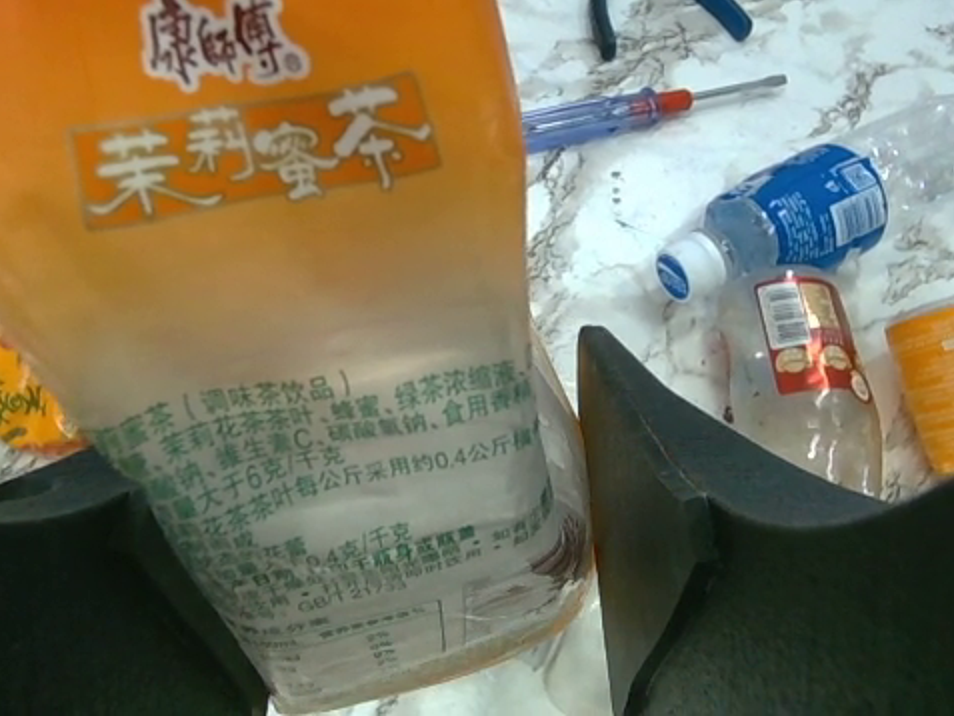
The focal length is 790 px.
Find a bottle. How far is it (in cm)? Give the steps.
Location: (819, 207)
Opposite edges: (804, 151), (851, 252)
Apparent size = √((851 - 804)² + (252 - 151)²) = 111 px
Physical size ≈ 5.7 cm
Distance from the camera = focal length × physical size / apparent size = 790 × 5.7 / 111 = 40.6 cm
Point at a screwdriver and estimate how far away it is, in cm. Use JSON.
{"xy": [569, 125], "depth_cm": 46.1}
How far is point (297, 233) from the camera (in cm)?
7.2
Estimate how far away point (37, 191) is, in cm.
6.6
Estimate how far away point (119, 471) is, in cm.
8.0
